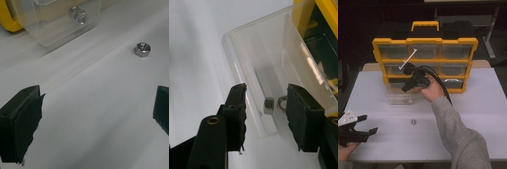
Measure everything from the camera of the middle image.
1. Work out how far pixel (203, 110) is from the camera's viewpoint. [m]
I'd estimate 0.252 meters.
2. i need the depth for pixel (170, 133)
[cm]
The depth is 24.6 centimeters.
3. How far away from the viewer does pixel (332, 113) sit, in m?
Around 0.139 meters.
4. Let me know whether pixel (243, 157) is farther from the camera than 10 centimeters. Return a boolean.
true
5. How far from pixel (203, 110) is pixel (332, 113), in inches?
That's roughly 7.5 inches.
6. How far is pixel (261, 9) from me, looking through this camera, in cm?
The camera is 30.4 centimeters from pixel (261, 9).
